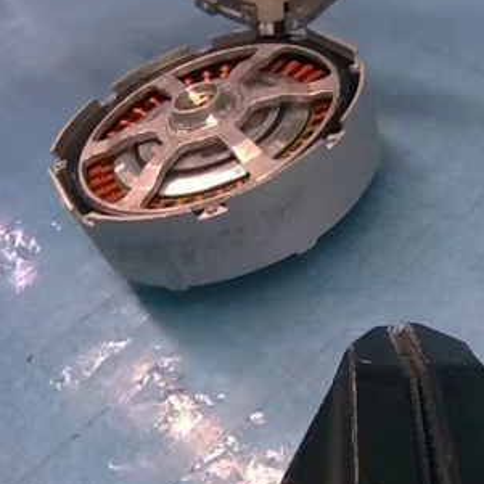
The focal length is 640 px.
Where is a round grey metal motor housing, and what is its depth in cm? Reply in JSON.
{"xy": [227, 153], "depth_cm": 17.4}
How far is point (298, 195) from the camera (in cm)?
16.1
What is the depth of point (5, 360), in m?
0.184
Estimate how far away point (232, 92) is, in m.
0.194
